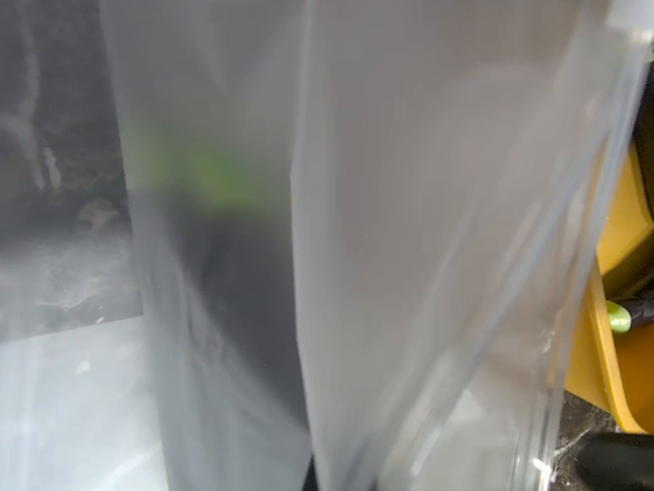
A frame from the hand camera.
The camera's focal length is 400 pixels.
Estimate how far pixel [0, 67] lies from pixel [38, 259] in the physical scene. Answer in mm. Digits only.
71
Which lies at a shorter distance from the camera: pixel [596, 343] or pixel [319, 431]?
pixel [319, 431]
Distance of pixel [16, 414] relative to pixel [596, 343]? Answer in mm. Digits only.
257
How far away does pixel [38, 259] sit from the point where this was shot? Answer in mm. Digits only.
164
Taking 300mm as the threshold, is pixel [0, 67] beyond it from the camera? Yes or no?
No.
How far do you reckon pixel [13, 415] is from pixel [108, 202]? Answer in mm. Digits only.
85
